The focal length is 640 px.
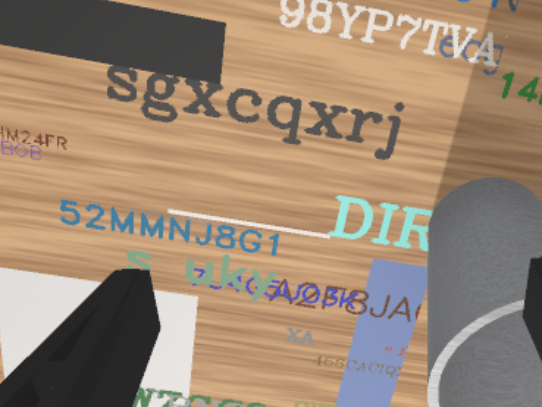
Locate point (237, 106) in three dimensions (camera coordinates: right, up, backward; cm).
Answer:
(-1.2, 3.4, -23.2)

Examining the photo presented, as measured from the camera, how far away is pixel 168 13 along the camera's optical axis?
0.218 m

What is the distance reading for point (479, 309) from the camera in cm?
16.5

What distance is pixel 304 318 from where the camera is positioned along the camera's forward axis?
27.6 cm

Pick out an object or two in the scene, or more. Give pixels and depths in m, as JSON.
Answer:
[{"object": "cup", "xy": [501, 359], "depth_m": 0.218}]

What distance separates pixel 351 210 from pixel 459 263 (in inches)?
2.49

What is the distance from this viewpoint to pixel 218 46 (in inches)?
8.74

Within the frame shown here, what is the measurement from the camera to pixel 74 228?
0.264 m

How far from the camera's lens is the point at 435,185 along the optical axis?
23.9 cm

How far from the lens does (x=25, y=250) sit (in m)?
0.272

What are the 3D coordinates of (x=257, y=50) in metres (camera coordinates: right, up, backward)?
(-0.004, 0.052, -0.221)

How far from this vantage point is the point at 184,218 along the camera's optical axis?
25.7cm
